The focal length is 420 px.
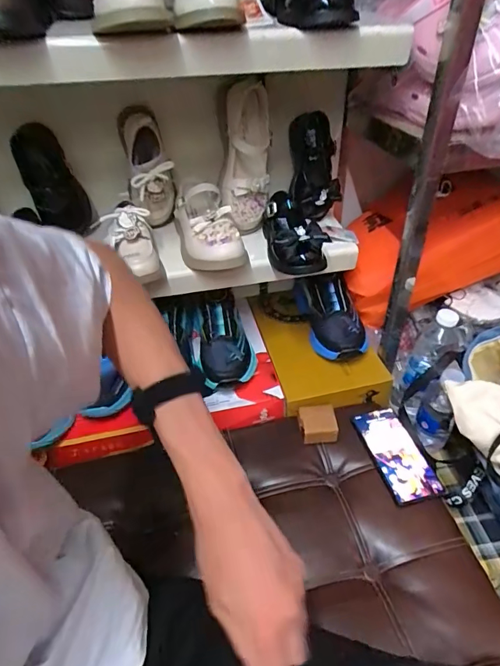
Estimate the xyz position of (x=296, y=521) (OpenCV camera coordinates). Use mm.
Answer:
(68, 272, 607)

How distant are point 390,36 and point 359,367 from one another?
487mm

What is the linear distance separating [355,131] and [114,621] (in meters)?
0.792

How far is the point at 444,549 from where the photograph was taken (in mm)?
552

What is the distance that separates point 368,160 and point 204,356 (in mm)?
481

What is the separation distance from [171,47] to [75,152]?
1.130ft

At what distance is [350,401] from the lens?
0.744 meters

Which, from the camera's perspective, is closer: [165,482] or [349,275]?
[165,482]

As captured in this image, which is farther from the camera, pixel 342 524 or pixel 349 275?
pixel 349 275

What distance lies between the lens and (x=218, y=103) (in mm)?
584

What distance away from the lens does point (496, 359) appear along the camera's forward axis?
28.67 inches

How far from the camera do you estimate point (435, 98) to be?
0.514 metres

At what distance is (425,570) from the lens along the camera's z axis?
0.540 meters

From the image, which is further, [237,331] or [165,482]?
[237,331]

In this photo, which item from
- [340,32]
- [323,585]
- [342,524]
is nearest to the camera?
[340,32]

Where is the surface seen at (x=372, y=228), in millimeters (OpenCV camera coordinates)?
(241, -206, 827)

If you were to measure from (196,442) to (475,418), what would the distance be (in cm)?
40.9

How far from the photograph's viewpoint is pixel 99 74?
1.526 feet

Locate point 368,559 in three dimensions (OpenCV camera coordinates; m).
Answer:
(0.158, 0.304, 0.563)

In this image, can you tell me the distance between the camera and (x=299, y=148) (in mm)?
715

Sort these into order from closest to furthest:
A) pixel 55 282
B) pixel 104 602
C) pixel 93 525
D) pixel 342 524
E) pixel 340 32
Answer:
pixel 55 282 → pixel 104 602 → pixel 93 525 → pixel 340 32 → pixel 342 524

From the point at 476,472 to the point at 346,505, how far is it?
0.199 meters

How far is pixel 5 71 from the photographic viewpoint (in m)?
0.452
